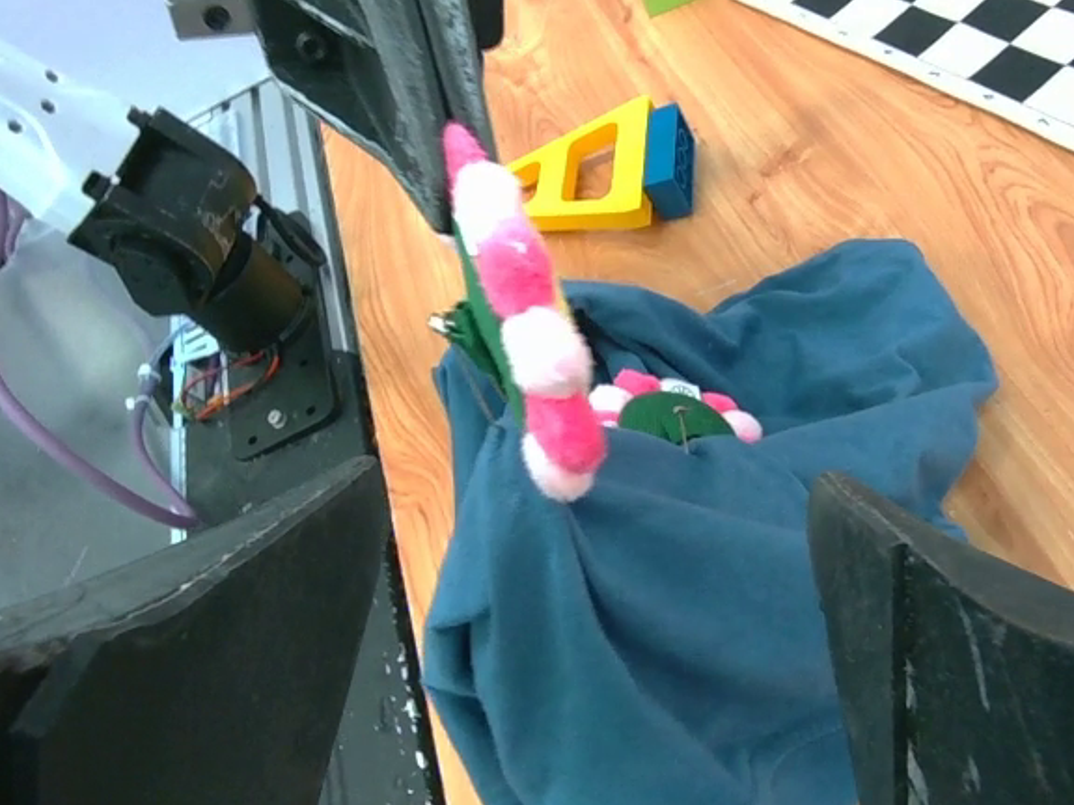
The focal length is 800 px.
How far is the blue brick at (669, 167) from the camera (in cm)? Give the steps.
Real size ~ 7.1 cm
Opposite edges: (669, 105), (669, 218)
Size in the image = 218 - 105 = 113 px
Depth = focal length * real size / size in the image = 800 * 7.1 / 113 = 50.3 cm
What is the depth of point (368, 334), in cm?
50.8
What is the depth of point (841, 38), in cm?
51.4
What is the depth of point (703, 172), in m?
0.492
